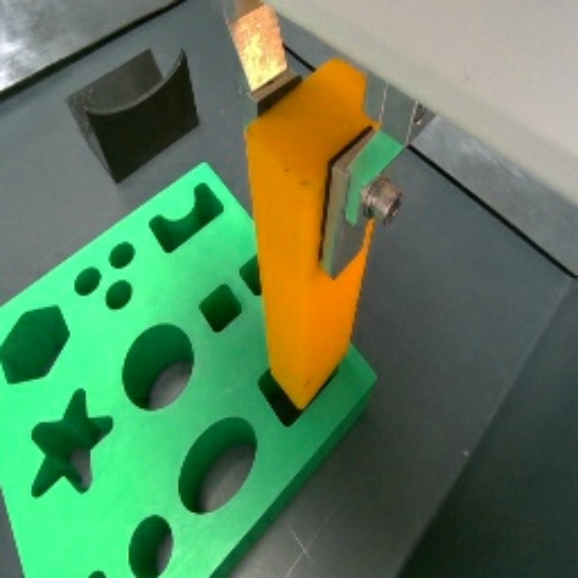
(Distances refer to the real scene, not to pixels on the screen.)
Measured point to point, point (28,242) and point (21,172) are 0.09m apart.
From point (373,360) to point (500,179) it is 0.21m.
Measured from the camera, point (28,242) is 0.38m away.
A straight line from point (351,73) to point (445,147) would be 0.31m long.
